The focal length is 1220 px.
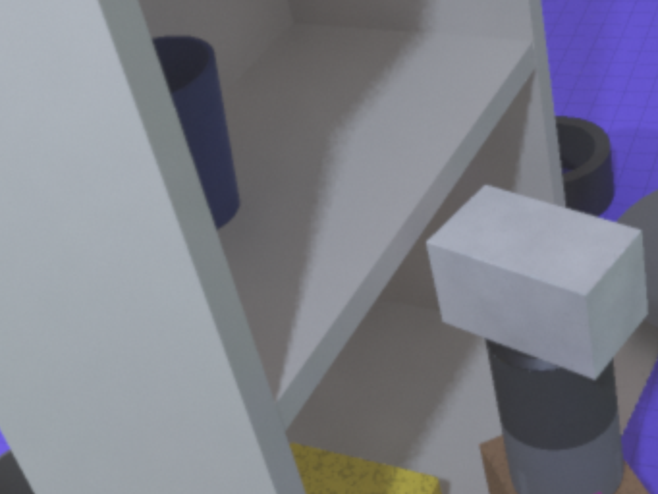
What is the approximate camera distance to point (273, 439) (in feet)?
1.743

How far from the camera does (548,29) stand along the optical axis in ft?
4.130

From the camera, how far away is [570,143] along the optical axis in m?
1.042

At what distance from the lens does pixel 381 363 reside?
0.892 m

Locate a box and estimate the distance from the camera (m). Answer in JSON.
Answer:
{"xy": [541, 278], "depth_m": 0.576}

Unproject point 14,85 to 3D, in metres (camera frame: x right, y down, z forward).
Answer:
(-0.113, -0.058, 0.444)

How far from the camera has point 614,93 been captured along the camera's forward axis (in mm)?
1139

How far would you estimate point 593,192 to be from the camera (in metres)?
0.983

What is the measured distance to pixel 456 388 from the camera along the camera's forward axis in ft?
2.807

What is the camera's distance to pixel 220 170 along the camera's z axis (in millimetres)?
624
